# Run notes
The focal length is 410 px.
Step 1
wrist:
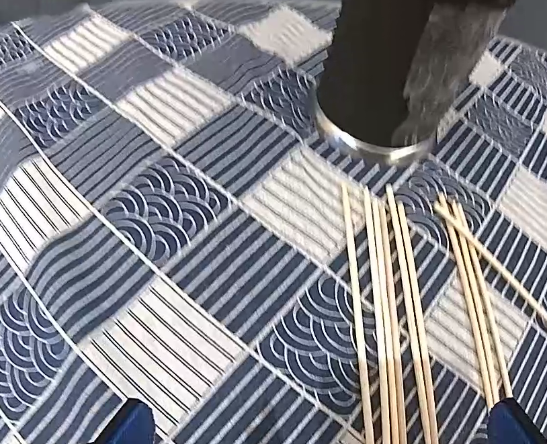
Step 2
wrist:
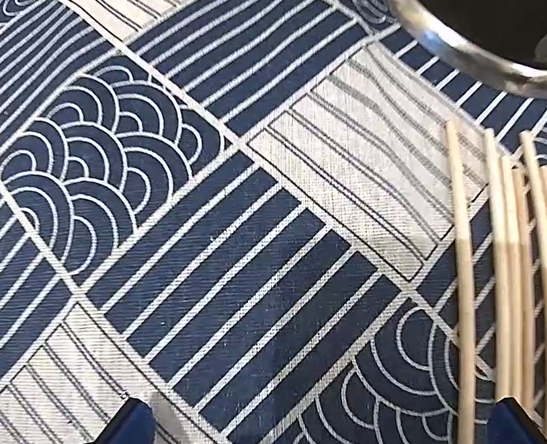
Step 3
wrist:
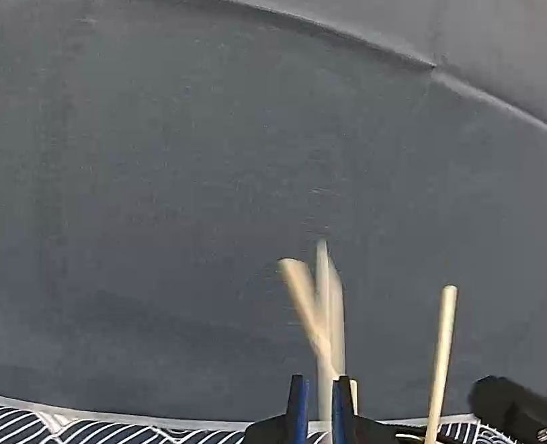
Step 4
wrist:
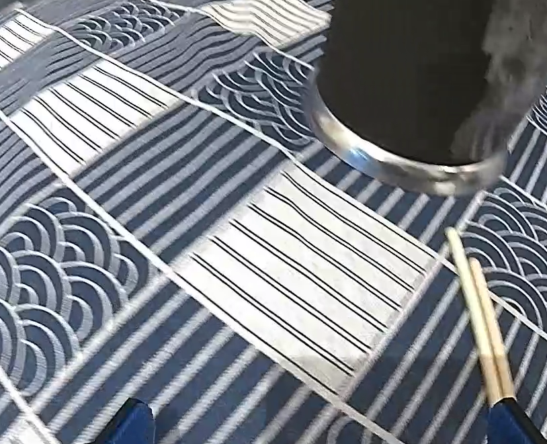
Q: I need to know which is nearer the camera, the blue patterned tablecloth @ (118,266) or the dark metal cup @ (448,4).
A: The dark metal cup
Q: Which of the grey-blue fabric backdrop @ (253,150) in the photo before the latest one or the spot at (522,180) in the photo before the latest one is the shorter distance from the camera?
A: The grey-blue fabric backdrop @ (253,150) in the photo before the latest one
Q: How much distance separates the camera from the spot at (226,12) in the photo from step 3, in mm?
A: Around 206 mm
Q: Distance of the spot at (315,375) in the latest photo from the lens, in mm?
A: Around 129 mm
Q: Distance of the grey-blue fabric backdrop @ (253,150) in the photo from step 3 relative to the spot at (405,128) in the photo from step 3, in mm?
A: Around 96 mm
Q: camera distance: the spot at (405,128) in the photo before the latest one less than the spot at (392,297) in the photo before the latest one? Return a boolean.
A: True
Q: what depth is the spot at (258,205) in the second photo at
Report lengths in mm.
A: Around 136 mm
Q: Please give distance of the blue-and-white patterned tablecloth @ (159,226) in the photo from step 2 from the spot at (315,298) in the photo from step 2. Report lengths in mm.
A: Around 56 mm
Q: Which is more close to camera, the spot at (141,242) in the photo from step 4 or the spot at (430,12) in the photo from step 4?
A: The spot at (430,12) in the photo from step 4
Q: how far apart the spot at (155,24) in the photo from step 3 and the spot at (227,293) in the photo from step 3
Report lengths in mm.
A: Around 176 mm
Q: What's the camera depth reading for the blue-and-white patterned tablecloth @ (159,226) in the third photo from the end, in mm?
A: Around 133 mm
